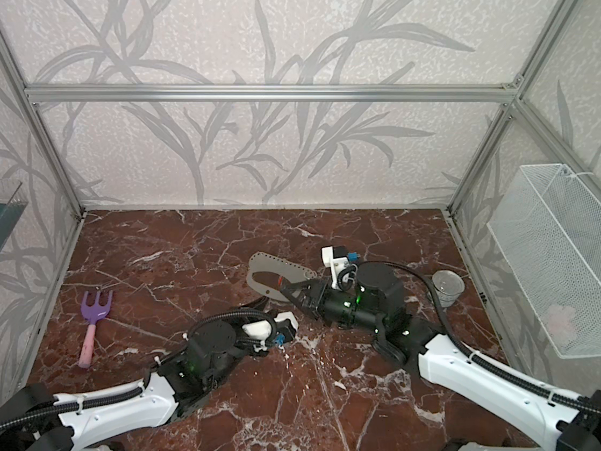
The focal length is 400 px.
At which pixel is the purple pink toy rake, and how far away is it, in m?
(98, 310), 0.994 m
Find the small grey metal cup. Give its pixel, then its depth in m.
(447, 283), 0.992 m
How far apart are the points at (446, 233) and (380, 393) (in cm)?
56.4
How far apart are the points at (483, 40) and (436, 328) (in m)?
0.702
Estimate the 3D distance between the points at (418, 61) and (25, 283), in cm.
110.8
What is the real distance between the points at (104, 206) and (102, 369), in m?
0.562
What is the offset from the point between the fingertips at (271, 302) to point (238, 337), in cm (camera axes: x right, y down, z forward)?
-6.4, 4.6, -9.7
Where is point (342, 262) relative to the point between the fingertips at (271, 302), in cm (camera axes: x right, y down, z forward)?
12.9, -8.4, -4.9
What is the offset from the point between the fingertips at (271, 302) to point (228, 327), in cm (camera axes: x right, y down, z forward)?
-7.8, 1.3, -16.7
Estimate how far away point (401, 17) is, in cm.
86.1
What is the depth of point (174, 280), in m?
1.065
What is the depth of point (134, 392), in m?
0.547
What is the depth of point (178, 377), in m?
0.629
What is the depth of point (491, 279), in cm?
111.6
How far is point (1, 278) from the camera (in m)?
0.920
